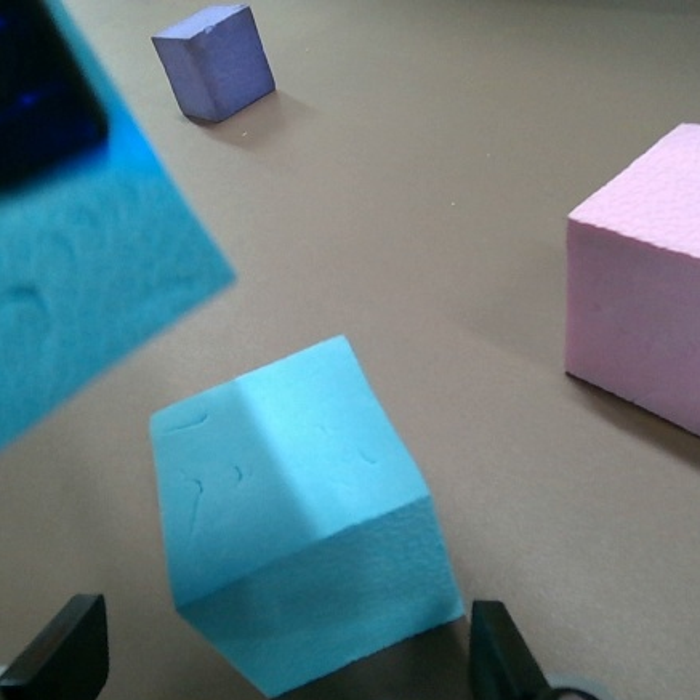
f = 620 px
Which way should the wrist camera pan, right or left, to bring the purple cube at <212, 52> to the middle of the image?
Left.
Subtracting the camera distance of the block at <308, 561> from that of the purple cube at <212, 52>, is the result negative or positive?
Positive.
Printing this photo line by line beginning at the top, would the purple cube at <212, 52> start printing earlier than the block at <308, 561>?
Yes.
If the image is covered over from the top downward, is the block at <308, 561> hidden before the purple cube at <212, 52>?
No.
